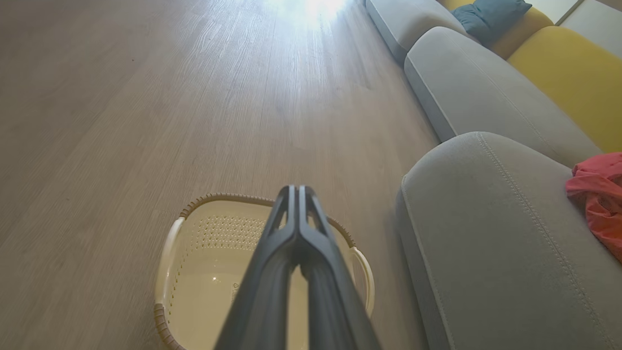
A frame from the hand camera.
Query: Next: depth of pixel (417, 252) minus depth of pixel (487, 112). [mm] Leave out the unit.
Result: -378
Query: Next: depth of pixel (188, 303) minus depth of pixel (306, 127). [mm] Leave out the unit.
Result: -450
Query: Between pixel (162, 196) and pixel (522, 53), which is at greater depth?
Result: pixel (522, 53)
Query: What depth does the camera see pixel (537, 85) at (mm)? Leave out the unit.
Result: 1347
